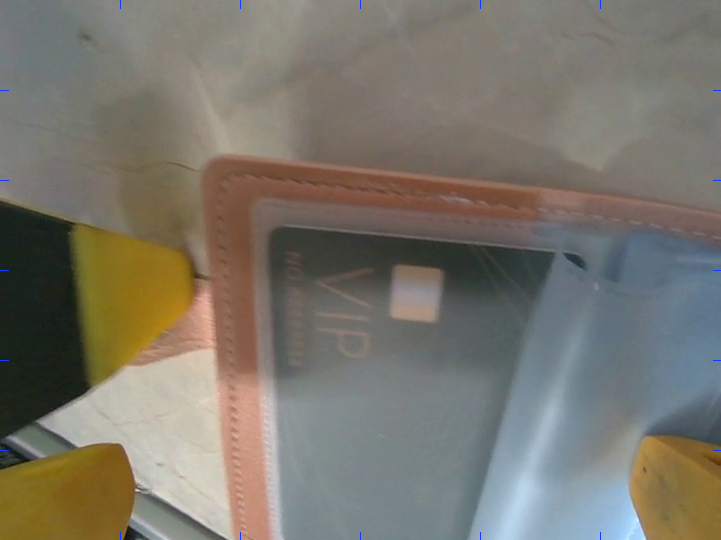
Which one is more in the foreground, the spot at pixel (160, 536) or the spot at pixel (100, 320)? The spot at pixel (100, 320)
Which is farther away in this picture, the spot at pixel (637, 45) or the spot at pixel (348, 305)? The spot at pixel (348, 305)
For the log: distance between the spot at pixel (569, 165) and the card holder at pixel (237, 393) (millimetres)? 80 mm
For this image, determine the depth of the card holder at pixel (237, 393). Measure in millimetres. 109 mm
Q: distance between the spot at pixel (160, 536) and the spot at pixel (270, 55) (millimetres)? 217 mm
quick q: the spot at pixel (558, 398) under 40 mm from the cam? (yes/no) No
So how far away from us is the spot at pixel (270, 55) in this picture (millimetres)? 102 mm
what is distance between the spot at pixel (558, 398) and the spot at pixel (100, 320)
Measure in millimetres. 94 mm
